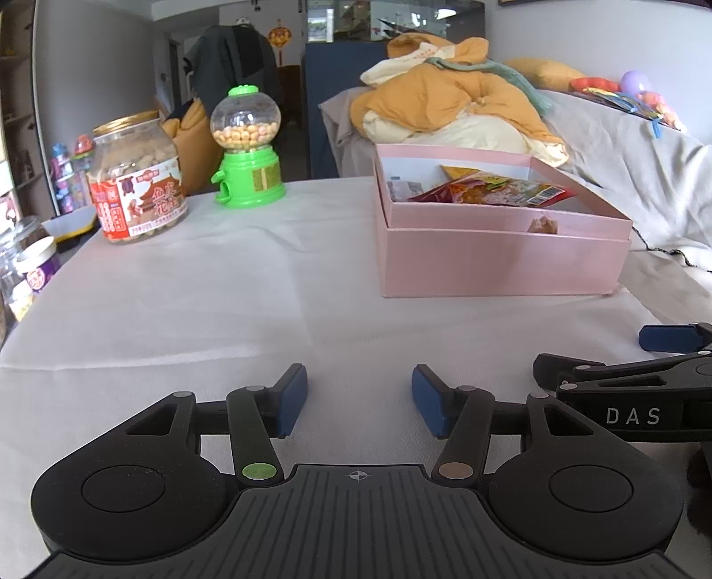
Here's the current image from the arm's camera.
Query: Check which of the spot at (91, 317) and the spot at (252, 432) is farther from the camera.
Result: the spot at (91, 317)
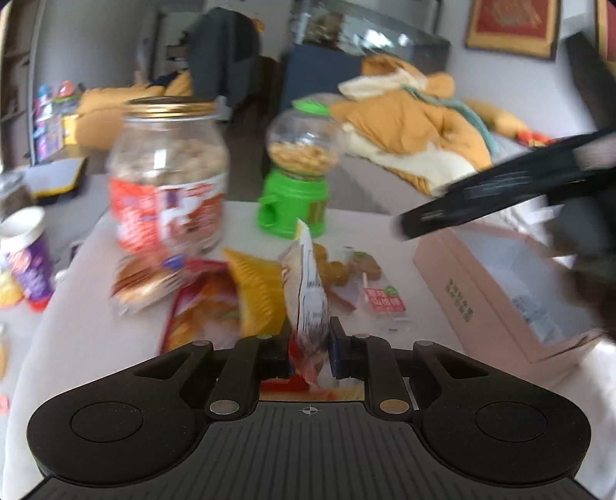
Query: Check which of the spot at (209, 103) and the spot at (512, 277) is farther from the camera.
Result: the spot at (512, 277)
